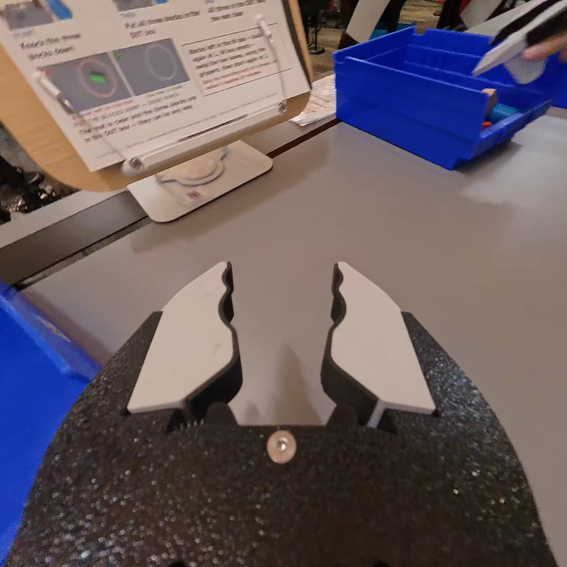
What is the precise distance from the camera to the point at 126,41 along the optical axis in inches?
9.03

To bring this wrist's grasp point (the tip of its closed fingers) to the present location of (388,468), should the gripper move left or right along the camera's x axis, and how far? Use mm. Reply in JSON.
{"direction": "right", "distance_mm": 21}

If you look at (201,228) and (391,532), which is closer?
(391,532)

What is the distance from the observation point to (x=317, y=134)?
0.47 m

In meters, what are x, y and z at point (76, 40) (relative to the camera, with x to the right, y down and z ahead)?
(-0.186, -0.218, 0.214)

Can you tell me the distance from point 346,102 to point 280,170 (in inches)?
7.88

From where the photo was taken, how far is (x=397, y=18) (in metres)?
2.40

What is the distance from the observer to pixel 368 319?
0.283 feet

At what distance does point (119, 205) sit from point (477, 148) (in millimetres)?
544

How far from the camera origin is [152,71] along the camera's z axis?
0.24 m

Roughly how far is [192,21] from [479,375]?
0.44 m

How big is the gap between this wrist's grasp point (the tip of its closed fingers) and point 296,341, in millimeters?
117

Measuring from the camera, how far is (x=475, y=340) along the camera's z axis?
223 mm

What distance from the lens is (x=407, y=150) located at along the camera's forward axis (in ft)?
1.34

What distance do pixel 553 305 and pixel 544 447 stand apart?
13.8 cm

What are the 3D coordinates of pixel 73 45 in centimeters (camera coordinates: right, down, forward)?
(-18.9, -21.4, 21.3)

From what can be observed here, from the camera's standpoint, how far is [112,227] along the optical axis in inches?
14.06

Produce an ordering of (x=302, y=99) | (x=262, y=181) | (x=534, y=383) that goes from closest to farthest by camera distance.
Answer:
(x=534, y=383)
(x=302, y=99)
(x=262, y=181)

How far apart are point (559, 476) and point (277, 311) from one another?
0.797 ft

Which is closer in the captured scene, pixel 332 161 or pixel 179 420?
pixel 179 420

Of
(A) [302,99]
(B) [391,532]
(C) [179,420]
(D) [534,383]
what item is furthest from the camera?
(A) [302,99]

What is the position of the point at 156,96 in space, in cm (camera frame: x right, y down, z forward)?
(-13.3, -19.7, 25.0)

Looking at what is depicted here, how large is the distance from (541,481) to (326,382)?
0.706 ft

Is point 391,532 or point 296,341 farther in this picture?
point 296,341

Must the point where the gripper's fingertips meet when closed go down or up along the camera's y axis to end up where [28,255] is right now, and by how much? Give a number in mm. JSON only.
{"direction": "up", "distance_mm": 29}

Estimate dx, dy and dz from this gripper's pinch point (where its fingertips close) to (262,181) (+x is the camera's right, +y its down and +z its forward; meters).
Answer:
(-0.035, -0.159, 0.253)

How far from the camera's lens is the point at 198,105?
269mm
